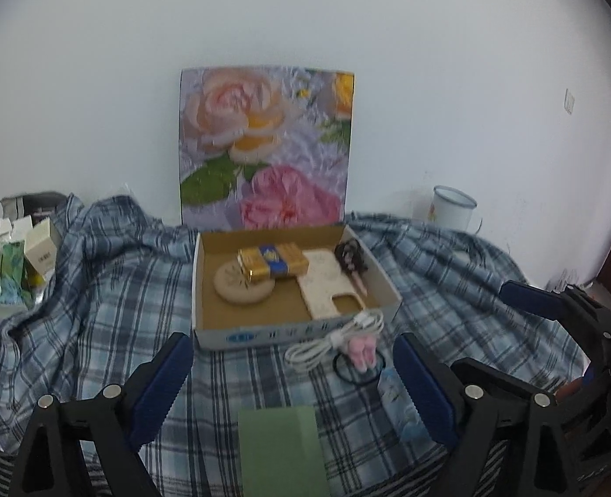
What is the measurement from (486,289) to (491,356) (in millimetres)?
127

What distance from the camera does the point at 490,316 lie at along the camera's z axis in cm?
33.2

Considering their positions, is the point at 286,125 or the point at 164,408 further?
the point at 286,125

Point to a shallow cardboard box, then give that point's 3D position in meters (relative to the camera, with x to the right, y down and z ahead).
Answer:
[207, 337], at (-0.097, 0.087, 0.243)

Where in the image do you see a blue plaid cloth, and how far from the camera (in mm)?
(110, 297), 275 mm

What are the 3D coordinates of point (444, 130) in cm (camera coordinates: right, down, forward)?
(32.0, -27.2, 51.8)

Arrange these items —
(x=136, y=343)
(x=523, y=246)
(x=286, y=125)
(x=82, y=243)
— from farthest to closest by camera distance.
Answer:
1. (x=523, y=246)
2. (x=286, y=125)
3. (x=82, y=243)
4. (x=136, y=343)

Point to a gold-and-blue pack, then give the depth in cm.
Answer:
(273,260), 34.7 cm

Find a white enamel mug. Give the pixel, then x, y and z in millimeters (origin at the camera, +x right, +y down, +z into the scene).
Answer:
(452,210), at (297, -79, 482)

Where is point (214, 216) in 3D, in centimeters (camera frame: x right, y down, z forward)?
(-15.8, -5.7, 44.8)

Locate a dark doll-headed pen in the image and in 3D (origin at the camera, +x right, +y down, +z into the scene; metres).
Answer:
(351,262), at (0.070, 0.021, 0.399)

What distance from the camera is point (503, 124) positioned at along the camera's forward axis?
1.759 ft

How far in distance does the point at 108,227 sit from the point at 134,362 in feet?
0.76

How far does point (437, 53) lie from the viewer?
16.24 inches

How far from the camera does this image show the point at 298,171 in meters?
0.44

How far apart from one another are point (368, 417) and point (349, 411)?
0.02 m

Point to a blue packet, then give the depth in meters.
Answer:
[400, 403], 0.216 meters

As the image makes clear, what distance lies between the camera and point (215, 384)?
0.23 m

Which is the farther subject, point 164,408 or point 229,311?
point 229,311

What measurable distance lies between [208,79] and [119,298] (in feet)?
1.18

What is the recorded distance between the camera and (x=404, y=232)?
1.469 feet

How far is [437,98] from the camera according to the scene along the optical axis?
472mm

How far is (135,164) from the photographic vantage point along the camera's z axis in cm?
40.8
